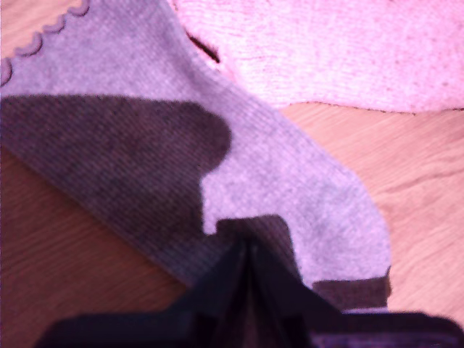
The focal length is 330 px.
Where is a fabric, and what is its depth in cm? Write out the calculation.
Position in the image: (184, 162)
Opposite edges: (43, 35), (314, 283)
Span in the image = √((314 − 43)² + (283 − 35)²) = 367 px
Real span ≈ 14.5 cm
Distance = focal length × real span ÷ span in the image = 330 × 14.5 ÷ 367 = 13.0 cm
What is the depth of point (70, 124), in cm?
12.4
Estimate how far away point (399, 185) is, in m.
0.157
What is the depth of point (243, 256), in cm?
11.5
